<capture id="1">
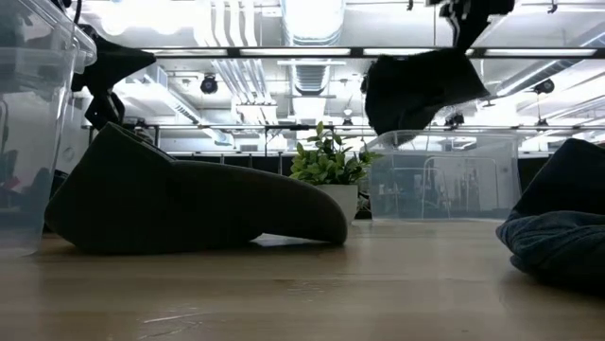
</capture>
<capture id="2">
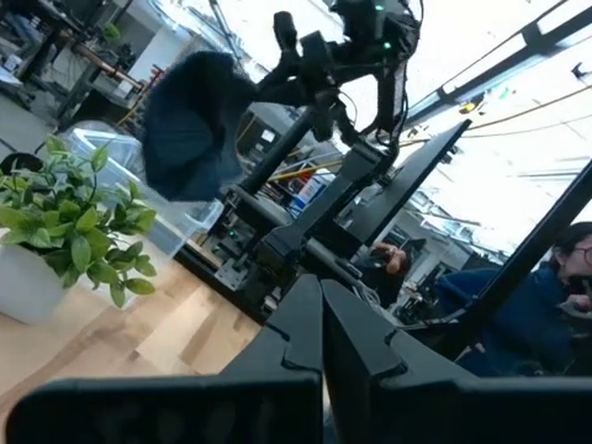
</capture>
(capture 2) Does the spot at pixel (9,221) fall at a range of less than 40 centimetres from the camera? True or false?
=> True
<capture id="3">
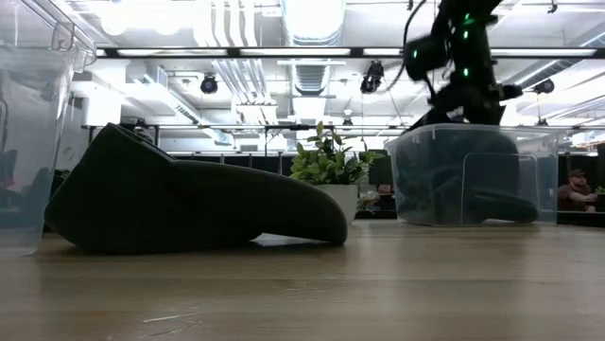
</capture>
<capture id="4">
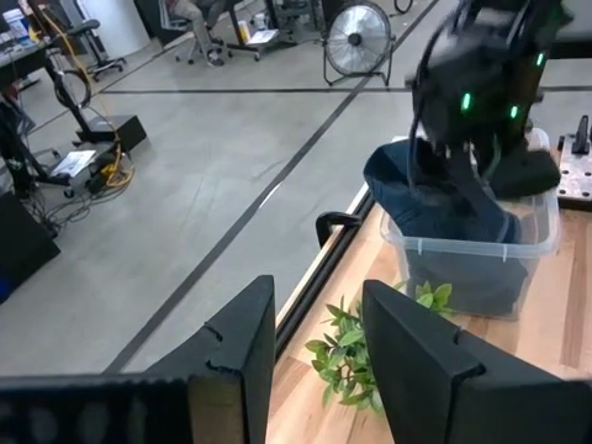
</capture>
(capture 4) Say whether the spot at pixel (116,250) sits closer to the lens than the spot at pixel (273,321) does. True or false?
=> False
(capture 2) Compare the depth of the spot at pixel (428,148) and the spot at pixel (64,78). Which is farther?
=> The spot at pixel (64,78)
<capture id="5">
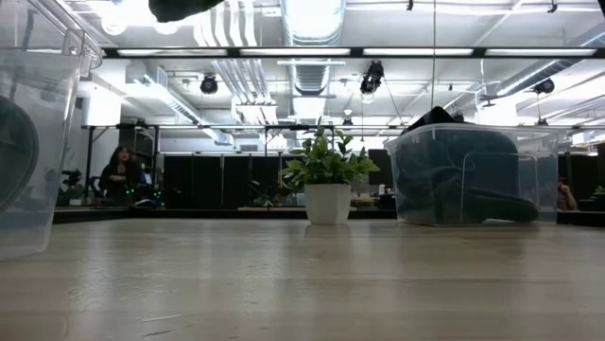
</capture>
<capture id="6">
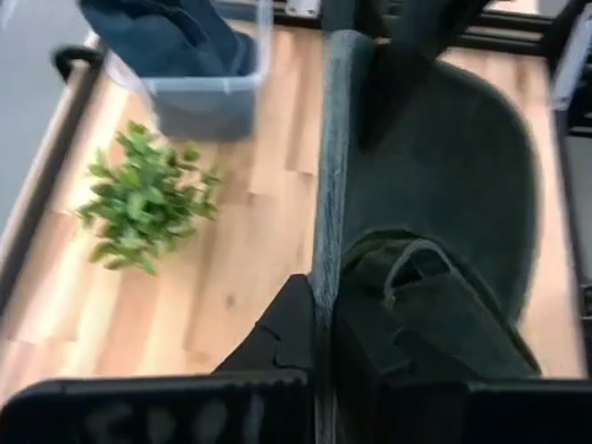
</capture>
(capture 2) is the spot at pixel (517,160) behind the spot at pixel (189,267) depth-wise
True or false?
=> True
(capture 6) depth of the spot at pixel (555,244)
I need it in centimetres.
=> 56.3 centimetres
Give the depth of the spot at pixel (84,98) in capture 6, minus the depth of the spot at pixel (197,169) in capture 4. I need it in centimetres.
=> -219.3 centimetres
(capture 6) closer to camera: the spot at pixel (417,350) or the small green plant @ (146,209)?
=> The spot at pixel (417,350)
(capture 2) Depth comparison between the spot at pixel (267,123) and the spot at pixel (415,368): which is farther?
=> The spot at pixel (267,123)
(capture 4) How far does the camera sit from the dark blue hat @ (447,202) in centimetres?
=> 46.5 centimetres
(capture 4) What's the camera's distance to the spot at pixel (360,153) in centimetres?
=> 248.7 centimetres
